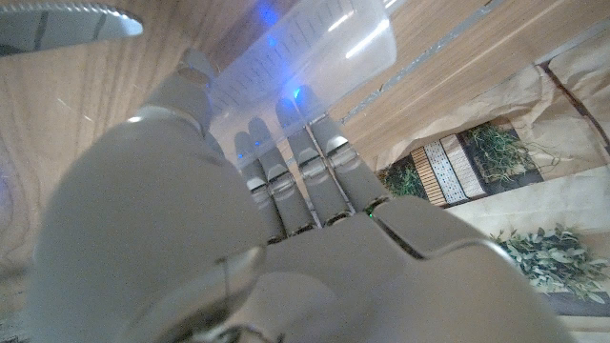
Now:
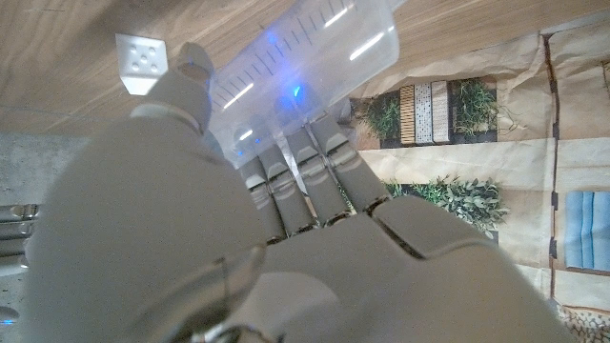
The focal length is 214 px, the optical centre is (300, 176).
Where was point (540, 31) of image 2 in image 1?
[535, 62]
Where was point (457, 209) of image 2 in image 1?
[534, 269]
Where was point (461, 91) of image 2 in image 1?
[476, 140]
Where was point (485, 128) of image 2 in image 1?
[522, 169]
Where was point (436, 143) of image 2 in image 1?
[471, 198]
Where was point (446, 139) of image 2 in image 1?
[481, 192]
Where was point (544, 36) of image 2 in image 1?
[542, 65]
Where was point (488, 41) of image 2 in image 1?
[481, 89]
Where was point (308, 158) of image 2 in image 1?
moved
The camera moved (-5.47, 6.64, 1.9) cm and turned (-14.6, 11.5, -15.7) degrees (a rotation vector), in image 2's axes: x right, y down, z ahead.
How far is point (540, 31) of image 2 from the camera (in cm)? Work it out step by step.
In image 1: (535, 62)
Lens distortion: small, but non-square pixels can throw off triangulation
Depth by eye ≈ 37.8 cm
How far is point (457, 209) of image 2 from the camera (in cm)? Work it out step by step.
In image 1: (534, 269)
Lens distortion: small, but non-square pixels can throw off triangulation
Depth by eye ≈ 43.6 cm
